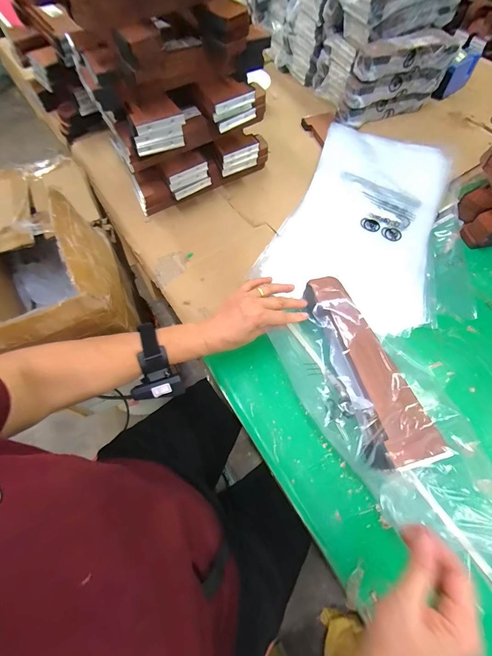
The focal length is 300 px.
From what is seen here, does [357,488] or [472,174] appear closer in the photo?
[357,488]

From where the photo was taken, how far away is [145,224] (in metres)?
0.625

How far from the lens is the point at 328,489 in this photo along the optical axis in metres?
0.398

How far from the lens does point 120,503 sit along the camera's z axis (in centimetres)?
25.3

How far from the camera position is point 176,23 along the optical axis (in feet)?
1.481

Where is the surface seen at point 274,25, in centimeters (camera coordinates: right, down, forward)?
(7.7, -81.0, 79.9)

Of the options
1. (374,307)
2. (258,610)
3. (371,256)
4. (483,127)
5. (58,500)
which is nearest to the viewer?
(58,500)

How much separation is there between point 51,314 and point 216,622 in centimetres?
39.9

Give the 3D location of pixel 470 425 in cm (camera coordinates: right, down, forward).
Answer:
(32.8, 14.3, 43.5)

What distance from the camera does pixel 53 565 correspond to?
180mm

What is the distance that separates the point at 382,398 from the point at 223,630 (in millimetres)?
324

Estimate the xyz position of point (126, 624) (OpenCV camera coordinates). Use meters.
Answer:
(-0.077, 0.190, 0.191)

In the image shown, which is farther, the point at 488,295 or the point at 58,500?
the point at 488,295

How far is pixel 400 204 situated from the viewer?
0.618 metres

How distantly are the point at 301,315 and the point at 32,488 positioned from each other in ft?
1.200

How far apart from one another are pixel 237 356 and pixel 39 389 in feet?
0.860

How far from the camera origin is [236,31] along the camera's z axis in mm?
435

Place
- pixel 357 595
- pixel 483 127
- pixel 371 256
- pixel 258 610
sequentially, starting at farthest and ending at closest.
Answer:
pixel 483 127
pixel 371 256
pixel 258 610
pixel 357 595

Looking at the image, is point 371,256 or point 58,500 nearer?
point 58,500

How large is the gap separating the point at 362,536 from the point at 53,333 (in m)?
0.482

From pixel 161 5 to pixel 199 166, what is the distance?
0.685 feet

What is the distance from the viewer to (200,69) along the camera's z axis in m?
0.476

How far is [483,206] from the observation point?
571mm
